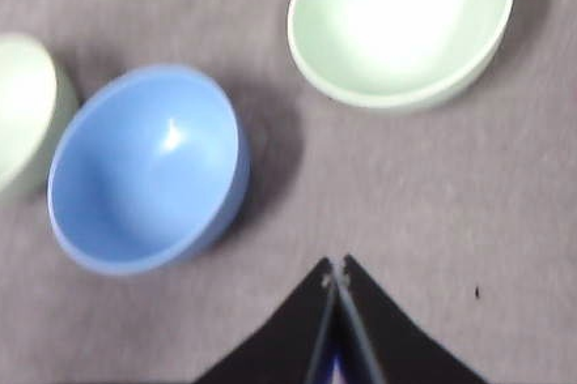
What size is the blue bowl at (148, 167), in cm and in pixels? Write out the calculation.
Real size ~ 14.0 cm
Opposite edges: (47, 201), (244, 136)
Size in the image = sqrt((244 - 47)**2 + (201 - 136)**2) = 207 px
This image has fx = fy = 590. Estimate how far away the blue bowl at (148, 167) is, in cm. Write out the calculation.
Distance = focal length * real size / size in the image = 590 * 14.0 / 207 = 39.9 cm
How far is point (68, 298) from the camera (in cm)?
42.0
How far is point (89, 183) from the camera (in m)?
0.411
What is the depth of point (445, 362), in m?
0.087
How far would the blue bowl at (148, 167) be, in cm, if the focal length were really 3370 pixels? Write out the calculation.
Distance = focal length * real size / size in the image = 3370 * 14.0 / 207 = 227.9 cm
